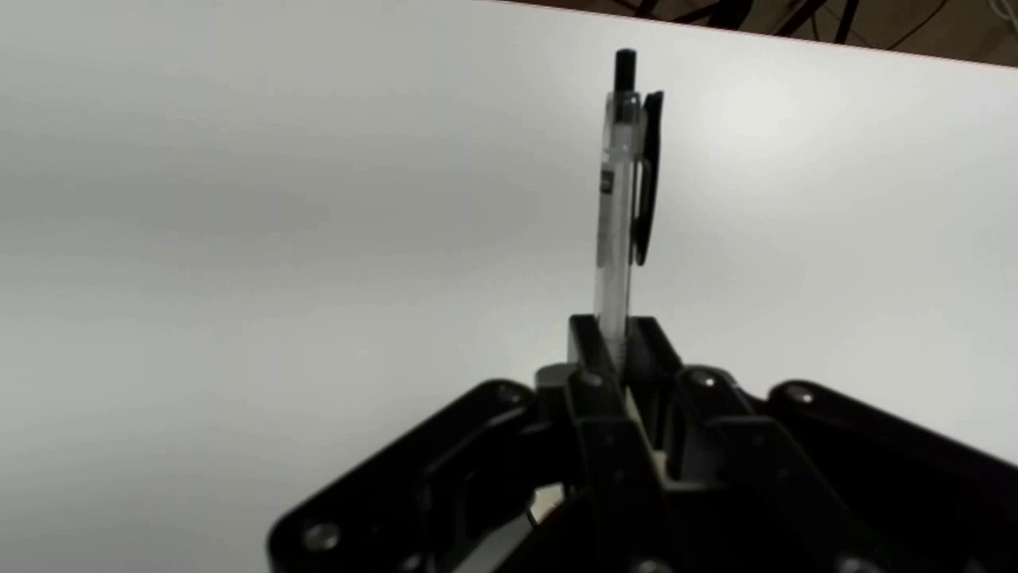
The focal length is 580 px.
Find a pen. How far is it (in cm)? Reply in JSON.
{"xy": [615, 207], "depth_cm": 16.6}
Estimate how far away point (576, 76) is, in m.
0.403
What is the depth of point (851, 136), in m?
0.424
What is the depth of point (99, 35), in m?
0.366
